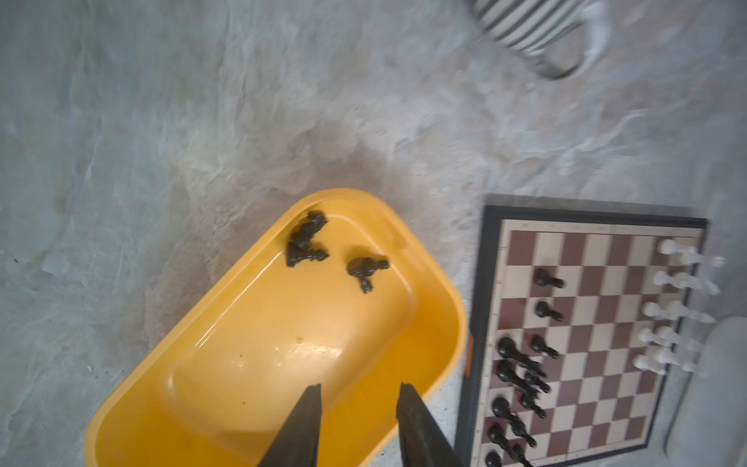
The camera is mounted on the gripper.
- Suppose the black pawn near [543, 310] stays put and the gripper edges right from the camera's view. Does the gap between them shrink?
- yes
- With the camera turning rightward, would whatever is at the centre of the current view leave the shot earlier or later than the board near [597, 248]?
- earlier
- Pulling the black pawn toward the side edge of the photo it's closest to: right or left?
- right
